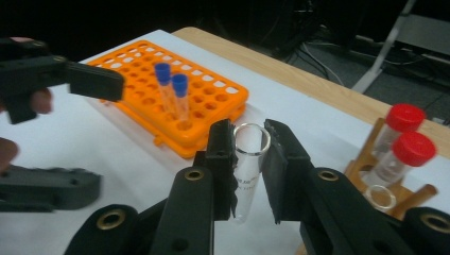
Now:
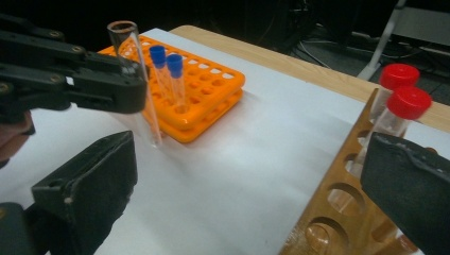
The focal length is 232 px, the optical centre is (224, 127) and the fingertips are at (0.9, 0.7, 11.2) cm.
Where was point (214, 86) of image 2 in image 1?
[218, 101]
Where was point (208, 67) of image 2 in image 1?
[212, 79]
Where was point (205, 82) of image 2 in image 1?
[209, 96]
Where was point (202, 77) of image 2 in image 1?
[206, 90]
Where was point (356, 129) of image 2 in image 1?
[358, 162]
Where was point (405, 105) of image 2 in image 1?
[410, 153]
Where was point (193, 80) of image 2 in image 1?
[197, 93]
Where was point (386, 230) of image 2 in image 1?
out of view
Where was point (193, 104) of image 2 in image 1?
[197, 119]
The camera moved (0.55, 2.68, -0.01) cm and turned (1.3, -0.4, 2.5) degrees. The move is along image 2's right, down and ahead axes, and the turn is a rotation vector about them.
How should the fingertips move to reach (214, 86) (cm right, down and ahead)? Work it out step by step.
In image 1: (218, 101)
Lens distortion: small
Corrected for the turn = (218, 101) rotated by (-1.3, 0.4, -2.5) degrees = (219, 107)
Parallax in y = 107 - 86 = 21 px
Pixels from centre = 107 - 127 = -20 px
Depth = (focal length * move down - pixels from centre * move ahead) / parallax = (232 * 2.68 - (-20) * (-0.01)) / 21 = (621.76 - 0.2) / 21 = 621.56 / 21 = 29.6 cm
Right of the camera = (x - centre x) * depth / focal length = (214 - 224) * 29.6 / 232 = -1.3 cm
Down from the camera = (y - centre y) * depth / focal length = (86 - 127) * 29.6 / 232 = -5.2 cm
Offset = (right, down, depth) - fingertips = (-1.3, -5.2, 29.6) - (0.9, 0.7, 11.2) = (-2.2, -5.9, 18.4) cm
Would the fingertips close on that exact spot? no
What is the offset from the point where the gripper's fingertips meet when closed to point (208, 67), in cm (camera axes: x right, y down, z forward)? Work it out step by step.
In image 1: (212, 79)
Lens distortion: small
Corrected for the turn = (212, 79) rotated by (-1.3, 0.4, -2.5) degrees = (212, 85)
Parallax in y = 85 - 67 = 18 px
Pixels from centre = 85 - 127 = -42 px
Depth = (focal length * move down - pixels from centre * move ahead) / parallax = (232 * 2.68 - (-42) * (-0.01)) / 18 = (621.76 - 0.42) / 18 = 621.34 / 18 = 34.5 cm
Right of the camera = (x - centre x) * depth / focal length = (208 - 224) * 34.5 / 232 = -2.4 cm
Down from the camera = (y - centre y) * depth / focal length = (67 - 127) * 34.5 / 232 = -8.9 cm
Offset = (right, down, depth) - fingertips = (-2.4, -8.9, 34.5) - (0.9, 0.7, 11.2) = (-3.3, -9.6, 23.3) cm
Would the fingertips close on that exact spot? no
